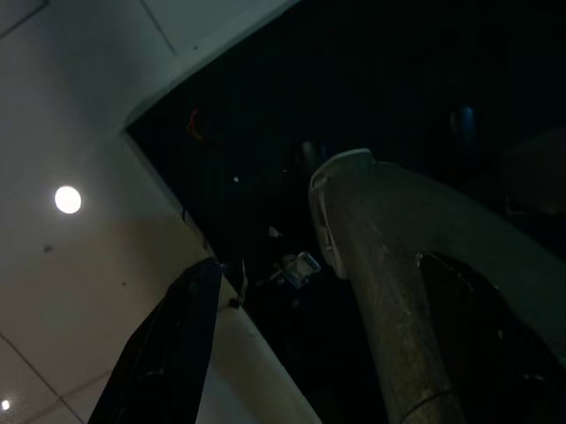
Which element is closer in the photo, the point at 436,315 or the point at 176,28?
the point at 436,315

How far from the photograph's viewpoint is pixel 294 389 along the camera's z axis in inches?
32.19

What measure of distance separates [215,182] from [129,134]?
18.0 cm

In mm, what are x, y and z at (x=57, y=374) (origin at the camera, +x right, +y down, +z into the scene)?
(-492, 352, 767)

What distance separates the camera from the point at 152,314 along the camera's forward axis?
8.7 cm

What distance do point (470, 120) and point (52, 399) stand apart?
3.498ft

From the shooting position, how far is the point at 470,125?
0.729 metres

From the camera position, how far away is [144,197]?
2.231ft

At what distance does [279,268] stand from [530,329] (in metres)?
0.700

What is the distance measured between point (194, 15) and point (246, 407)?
82.2 cm

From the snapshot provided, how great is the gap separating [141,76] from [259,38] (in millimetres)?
229

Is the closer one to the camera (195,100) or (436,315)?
(436,315)

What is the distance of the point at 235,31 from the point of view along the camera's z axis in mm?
650

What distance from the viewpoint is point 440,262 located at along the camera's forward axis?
10.4cm

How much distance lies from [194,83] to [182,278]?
25.91 inches

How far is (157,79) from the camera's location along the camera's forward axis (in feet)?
2.151

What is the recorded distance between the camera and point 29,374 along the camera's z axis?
760 mm

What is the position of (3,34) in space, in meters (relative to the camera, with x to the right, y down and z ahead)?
(-0.499, -0.312, 0.630)

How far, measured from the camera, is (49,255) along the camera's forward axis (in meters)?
0.718

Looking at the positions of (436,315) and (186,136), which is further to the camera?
(186,136)

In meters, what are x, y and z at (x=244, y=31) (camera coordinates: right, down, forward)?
(-0.078, -0.330, 0.656)
